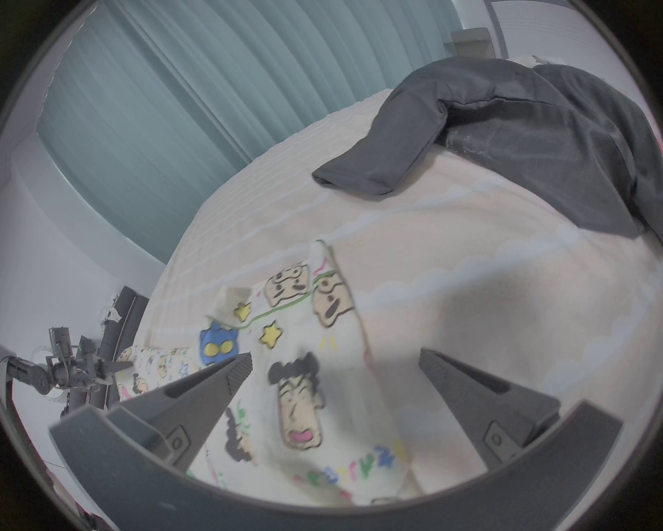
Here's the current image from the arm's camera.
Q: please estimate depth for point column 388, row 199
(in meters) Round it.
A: 0.17 m.
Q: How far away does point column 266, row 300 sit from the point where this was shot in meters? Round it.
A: 0.16 m.
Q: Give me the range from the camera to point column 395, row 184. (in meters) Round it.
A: 0.16 m.
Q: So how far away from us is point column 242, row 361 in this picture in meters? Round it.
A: 0.08 m.
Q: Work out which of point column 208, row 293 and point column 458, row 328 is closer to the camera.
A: Point column 458, row 328.
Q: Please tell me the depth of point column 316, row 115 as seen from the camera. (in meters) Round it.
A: 0.88 m.
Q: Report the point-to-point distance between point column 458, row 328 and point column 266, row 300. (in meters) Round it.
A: 0.15 m.
